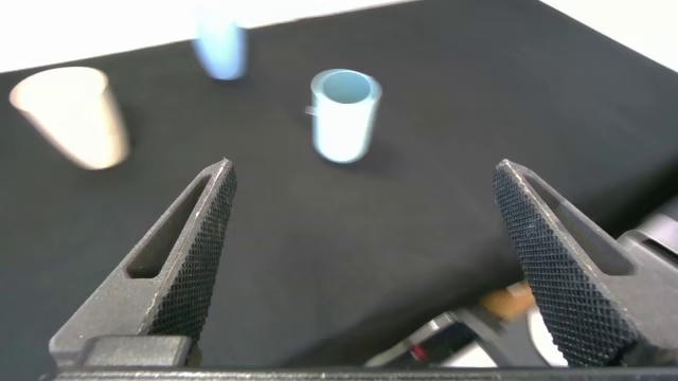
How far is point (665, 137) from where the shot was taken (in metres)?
0.520

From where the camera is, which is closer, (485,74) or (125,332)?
(125,332)

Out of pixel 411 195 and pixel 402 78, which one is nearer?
pixel 411 195

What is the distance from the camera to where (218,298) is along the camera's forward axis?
0.332 m

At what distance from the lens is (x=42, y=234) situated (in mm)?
366

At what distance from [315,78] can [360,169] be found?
0.206 meters

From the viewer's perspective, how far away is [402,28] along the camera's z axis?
694mm

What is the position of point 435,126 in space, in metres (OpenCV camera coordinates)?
(0.153, -0.093, 0.505)

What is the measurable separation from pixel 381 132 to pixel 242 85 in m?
0.237

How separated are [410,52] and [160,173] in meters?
0.479

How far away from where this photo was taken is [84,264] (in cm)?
34.7

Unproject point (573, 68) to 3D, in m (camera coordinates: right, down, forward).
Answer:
(0.454, -0.228, 0.638)

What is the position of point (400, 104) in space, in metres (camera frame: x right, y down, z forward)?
(0.107, -0.133, 0.535)

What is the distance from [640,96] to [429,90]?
37.6 cm

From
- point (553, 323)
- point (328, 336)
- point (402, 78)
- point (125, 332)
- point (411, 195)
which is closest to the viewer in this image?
point (125, 332)

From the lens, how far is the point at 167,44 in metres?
0.621

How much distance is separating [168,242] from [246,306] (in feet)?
0.857

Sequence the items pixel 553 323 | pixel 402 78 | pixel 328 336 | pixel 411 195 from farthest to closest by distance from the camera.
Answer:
pixel 402 78 → pixel 411 195 → pixel 328 336 → pixel 553 323

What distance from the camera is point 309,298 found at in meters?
0.338

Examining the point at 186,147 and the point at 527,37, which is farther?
the point at 527,37

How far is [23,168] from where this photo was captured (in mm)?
422

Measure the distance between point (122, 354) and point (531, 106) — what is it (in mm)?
630

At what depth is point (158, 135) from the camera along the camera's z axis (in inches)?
18.51
